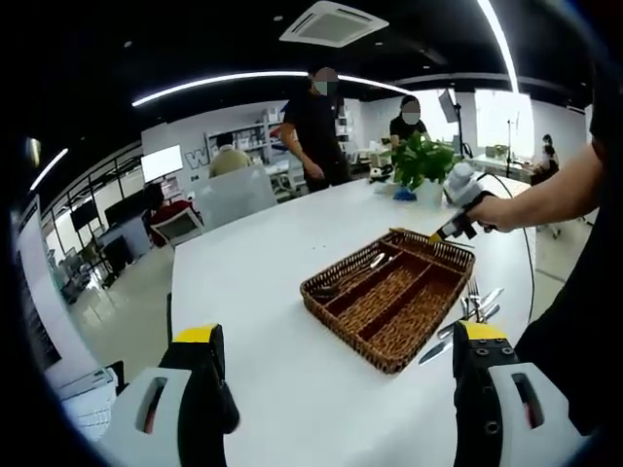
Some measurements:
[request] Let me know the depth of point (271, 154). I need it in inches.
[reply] 192.6 in.
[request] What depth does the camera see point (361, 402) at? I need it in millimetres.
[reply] 218 mm.
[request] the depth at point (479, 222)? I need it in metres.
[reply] 0.329 m.
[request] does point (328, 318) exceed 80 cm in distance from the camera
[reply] No.
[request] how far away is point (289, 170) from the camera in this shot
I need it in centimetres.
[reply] 273.3 cm.
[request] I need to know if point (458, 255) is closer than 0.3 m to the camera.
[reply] No.
